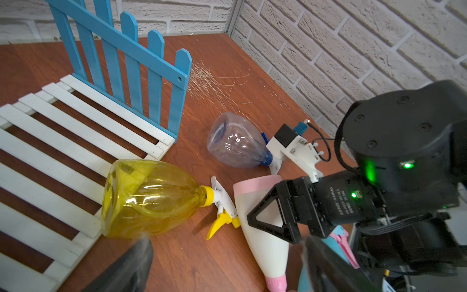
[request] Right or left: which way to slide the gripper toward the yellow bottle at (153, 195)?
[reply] Should be left.
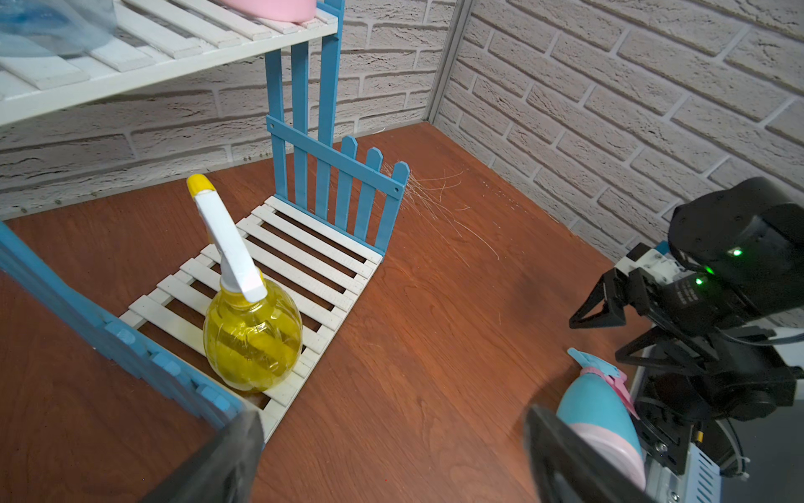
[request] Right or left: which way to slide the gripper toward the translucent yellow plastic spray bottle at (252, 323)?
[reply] Should be left.
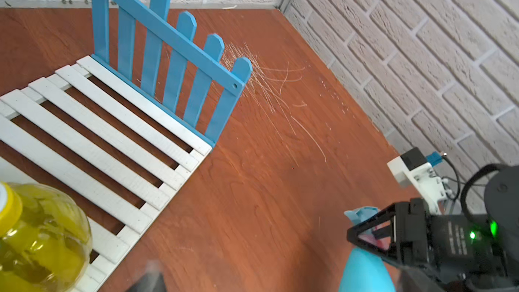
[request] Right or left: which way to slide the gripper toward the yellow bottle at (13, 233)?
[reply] Should be left.
